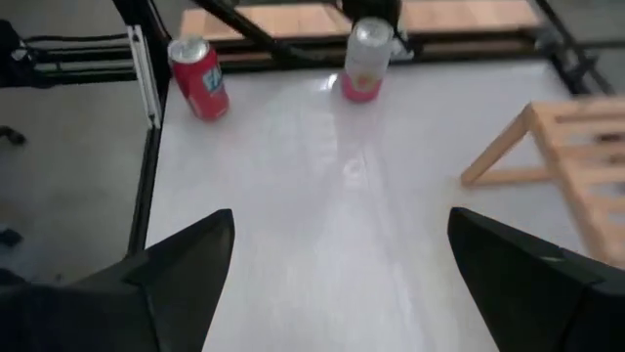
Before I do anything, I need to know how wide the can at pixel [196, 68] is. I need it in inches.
2.4 in
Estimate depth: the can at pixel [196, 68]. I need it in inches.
16.5 in
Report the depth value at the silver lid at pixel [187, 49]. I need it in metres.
0.417 m
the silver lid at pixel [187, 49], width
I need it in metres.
0.052 m
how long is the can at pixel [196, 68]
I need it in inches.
4.8 in
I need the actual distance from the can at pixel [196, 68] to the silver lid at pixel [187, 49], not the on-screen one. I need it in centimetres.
2.8 cm
